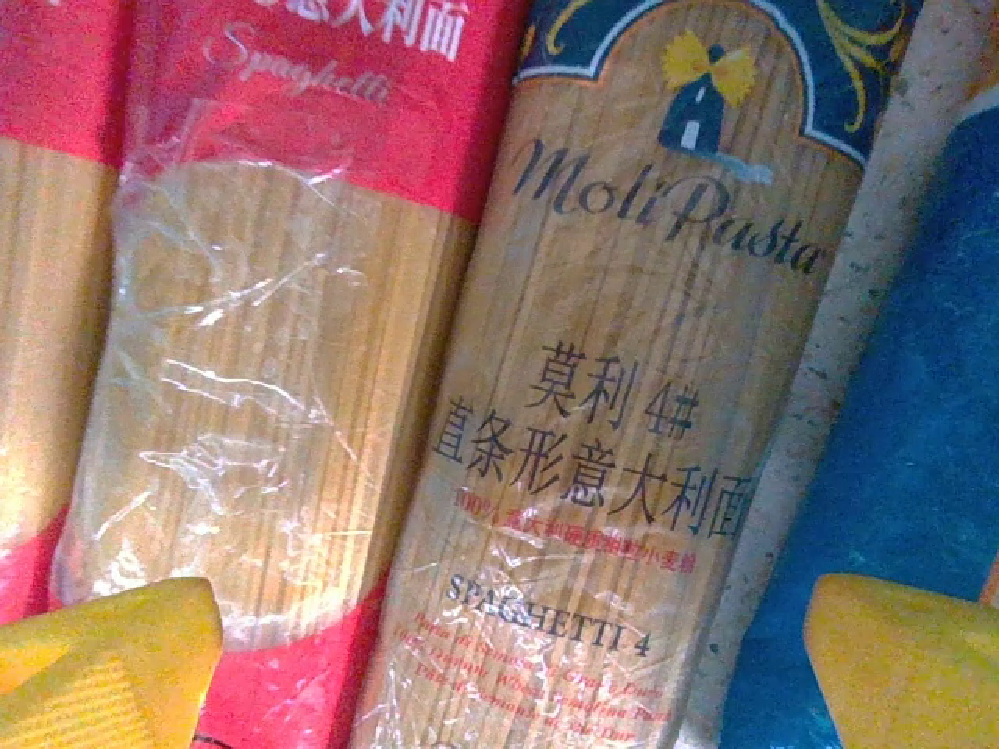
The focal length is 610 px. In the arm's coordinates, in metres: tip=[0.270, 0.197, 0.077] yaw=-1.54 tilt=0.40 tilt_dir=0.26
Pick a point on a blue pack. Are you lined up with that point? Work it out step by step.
Blue pack: at (625, 392)
Spot straight below the gripper: (526, 533)
Error right in the image ≈ 0.020 m
Error up in the image ≈ 0.030 m
Image right, in the arm's axes = (cos(yaw), sin(yaw)) = (cos(-1.54), sin(-1.54)) = (0.031, -1.000)
Image up, in the arm's axes = (-sin(yaw), cos(yaw)) = (1.000, 0.031)
Move = error right · image right + error up · image up = 0.020 · (0.031, -1.000) + 0.030 · (1.000, 0.031) = (0.031, -0.019) m
New position = tip + move = (0.270, 0.197) + (0.031, -0.019) = (0.301, 0.178) m
Distance to move = √(0.031² + (-0.019)²) = 0.036 m
Lined up (within 0.02 m)? 0.036 ≥ 0.02, so no
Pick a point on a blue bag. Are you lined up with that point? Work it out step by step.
Blue bag: at (937, 439)
Spot straight below the gripper: (526, 533)
Error right in the image ≈ 0.081 m
Error up in the image ≈ 0.021 m
Image right, in the arm's axes = (cos(yaw), sin(yaw)) = (cos(-1.54), sin(-1.54)) = (0.031, -1.000)
Image up, in the arm's axes = (-sin(yaw), cos(yaw)) = (1.000, 0.031)
Move = error right · image right + error up · image up = 0.081 · (0.031, -1.000) + 0.021 · (1.000, 0.031) = (0.024, -0.080) m
New position = tip + move = (0.270, 0.197) + (0.024, -0.080) = (0.294, 0.117) m
Distance to move = √(0.024² + (-0.080)²) = 0.084 m
Lined up (within 0.02 m)? 0.084 ≥ 0.02, so no
